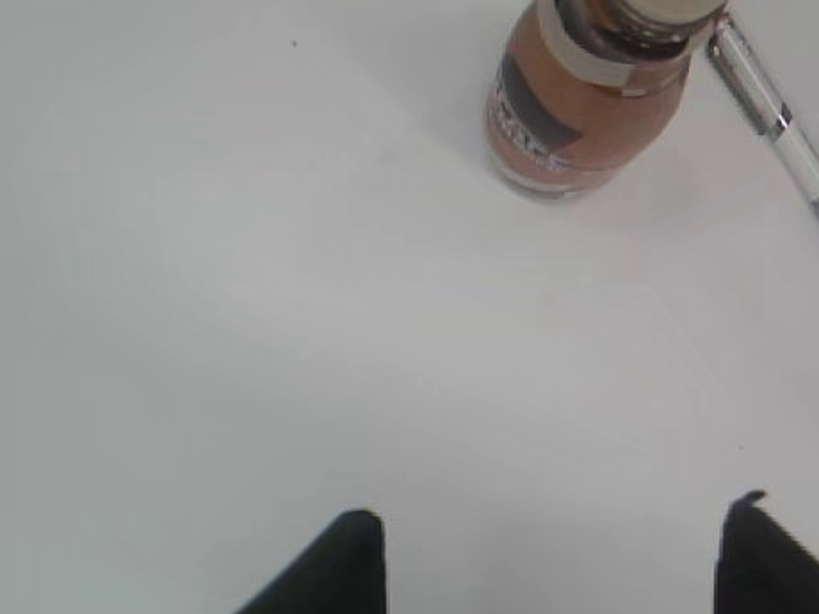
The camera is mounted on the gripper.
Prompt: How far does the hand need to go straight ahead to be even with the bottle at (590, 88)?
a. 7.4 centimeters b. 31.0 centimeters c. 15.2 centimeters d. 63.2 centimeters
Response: c. 15.2 centimeters

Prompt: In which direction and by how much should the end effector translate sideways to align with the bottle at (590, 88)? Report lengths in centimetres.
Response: right by 1.1 centimeters

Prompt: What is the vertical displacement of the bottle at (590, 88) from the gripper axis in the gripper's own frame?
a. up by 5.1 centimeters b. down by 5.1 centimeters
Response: a. up by 5.1 centimeters

